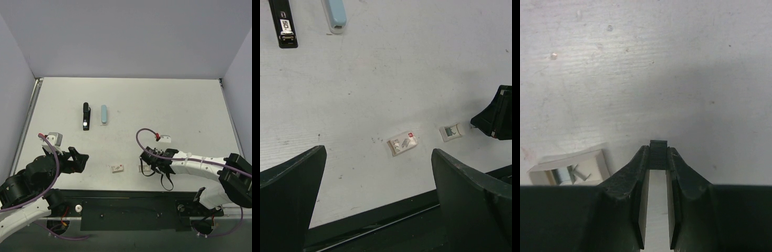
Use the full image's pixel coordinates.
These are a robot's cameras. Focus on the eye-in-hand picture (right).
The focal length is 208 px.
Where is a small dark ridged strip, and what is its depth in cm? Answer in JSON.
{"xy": [659, 147], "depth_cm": 15.3}
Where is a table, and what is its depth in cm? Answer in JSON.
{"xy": [715, 63], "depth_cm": 14.8}
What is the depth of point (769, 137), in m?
0.164
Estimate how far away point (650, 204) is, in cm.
17.4
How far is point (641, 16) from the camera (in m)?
0.138
